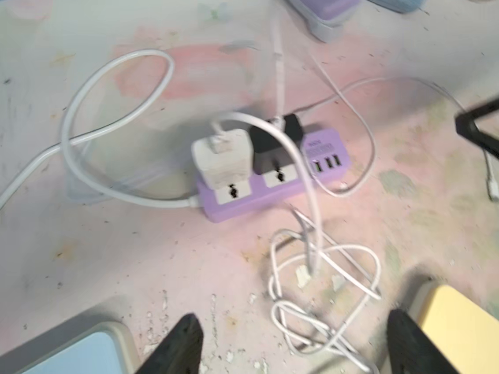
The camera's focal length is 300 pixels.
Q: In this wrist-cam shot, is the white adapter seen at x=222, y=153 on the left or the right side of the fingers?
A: Left!
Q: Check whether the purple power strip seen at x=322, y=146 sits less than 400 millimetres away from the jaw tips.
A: yes
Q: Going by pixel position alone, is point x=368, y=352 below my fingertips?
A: Yes.
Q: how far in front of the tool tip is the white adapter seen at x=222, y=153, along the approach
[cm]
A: Still 15.5 centimetres.
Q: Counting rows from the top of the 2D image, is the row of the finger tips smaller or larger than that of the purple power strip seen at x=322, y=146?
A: The row number is larger for the finger tips.
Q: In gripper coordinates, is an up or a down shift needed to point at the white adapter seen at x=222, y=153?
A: In the end effector's frame, the vertical direction toward the white adapter seen at x=222, y=153 is down.
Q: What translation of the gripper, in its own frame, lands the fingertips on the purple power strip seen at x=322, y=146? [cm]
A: It's 3.1 centimetres right, 5.6 centimetres down and 22.4 centimetres forward in the gripper's frame.
